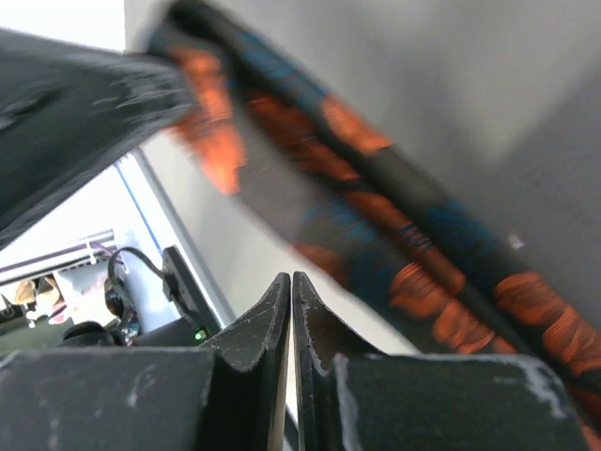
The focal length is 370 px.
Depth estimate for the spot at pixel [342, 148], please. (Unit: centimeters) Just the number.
10.2
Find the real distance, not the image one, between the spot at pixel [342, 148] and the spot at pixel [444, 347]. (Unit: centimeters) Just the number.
6.0
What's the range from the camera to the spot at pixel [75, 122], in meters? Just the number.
0.096
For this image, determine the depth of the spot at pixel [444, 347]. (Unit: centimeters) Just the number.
9.7
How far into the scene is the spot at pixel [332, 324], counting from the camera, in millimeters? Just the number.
91
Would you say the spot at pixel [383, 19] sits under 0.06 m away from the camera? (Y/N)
N
